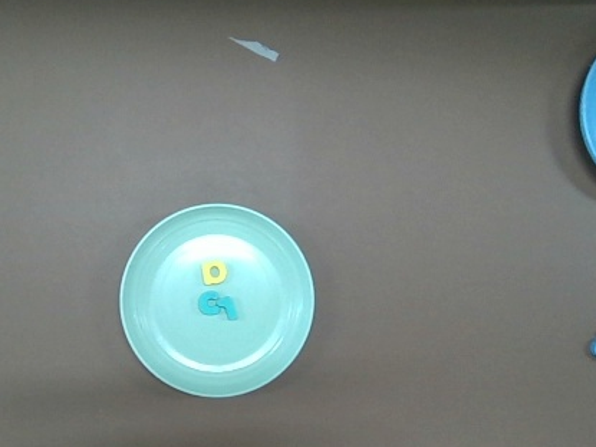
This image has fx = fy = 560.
Measured across, the plate located at 216,280 comes to 19.7cm.
Relative to the camera, the plate located at 216,280 sits at a depth of 58.5cm.
